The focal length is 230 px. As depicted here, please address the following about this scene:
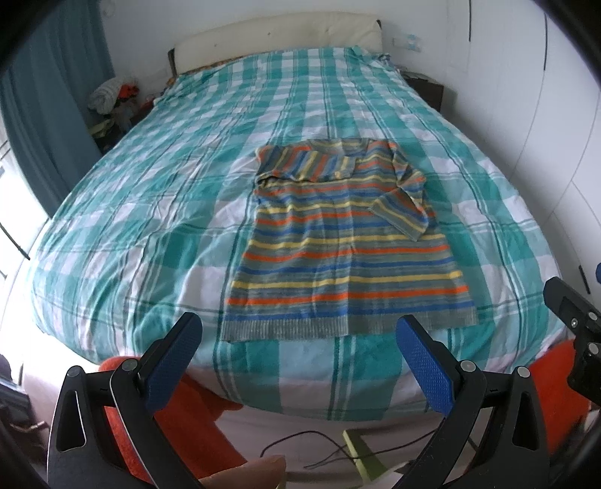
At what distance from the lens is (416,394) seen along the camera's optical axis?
261 mm

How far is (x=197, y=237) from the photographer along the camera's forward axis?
15.97 inches

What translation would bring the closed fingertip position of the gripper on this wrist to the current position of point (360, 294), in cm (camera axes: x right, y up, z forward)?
(8.6, -2.6, 17.2)

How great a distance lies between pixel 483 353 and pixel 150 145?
4.084 feet

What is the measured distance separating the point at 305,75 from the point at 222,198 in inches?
46.00

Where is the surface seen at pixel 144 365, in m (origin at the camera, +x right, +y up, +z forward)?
(-0.056, -0.043, 0.063)

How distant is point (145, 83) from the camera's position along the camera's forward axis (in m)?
1.39

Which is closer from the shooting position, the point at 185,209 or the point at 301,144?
the point at 185,209

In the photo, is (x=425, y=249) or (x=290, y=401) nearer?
(x=290, y=401)

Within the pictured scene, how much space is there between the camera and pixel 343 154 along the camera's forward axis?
512mm

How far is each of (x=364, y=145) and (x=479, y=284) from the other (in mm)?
420

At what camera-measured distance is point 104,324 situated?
12.63 inches

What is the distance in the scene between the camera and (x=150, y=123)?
42.43 inches

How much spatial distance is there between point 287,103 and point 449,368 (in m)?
1.02

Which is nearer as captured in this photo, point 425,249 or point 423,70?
point 425,249

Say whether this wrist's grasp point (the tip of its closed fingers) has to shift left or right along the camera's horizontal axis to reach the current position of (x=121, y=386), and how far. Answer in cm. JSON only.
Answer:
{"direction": "left", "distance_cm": 5.9}

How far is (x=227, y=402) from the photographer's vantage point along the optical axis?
0.33m

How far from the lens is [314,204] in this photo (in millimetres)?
416

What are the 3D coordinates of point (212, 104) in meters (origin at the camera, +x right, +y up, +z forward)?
(-0.459, 0.782, 1.010)

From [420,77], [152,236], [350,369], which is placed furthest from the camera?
[420,77]

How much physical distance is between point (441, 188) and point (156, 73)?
2.34 metres

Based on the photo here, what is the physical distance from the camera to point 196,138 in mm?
703

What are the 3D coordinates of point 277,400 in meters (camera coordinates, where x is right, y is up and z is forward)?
(-0.030, -0.223, 0.290)

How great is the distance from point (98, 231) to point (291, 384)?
615 mm

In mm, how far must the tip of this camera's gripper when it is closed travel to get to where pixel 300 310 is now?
177

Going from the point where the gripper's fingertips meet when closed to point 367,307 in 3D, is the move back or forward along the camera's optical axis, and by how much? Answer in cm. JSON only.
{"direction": "forward", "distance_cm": 16.2}

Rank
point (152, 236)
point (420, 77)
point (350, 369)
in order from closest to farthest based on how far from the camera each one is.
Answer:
point (350, 369) < point (152, 236) < point (420, 77)
